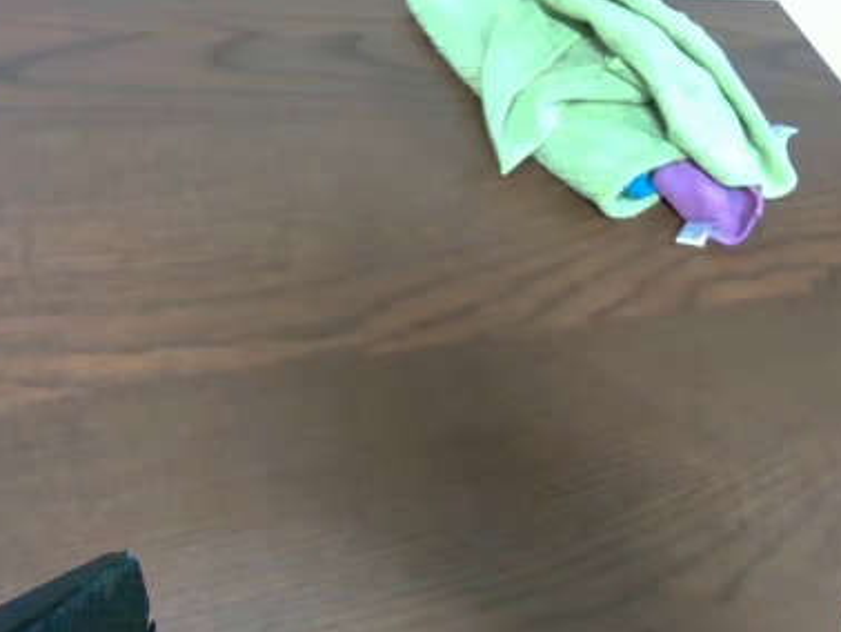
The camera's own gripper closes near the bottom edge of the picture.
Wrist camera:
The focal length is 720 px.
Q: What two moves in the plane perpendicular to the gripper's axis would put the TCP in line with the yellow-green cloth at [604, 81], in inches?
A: Right: 2.8 in, up: 1.5 in
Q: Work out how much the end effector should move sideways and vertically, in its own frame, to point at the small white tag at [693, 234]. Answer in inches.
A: Right: 5.3 in, down: 2.2 in
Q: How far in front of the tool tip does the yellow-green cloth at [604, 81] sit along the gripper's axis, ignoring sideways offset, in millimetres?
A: ~440 mm
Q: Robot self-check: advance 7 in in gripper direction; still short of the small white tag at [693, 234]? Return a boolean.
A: True
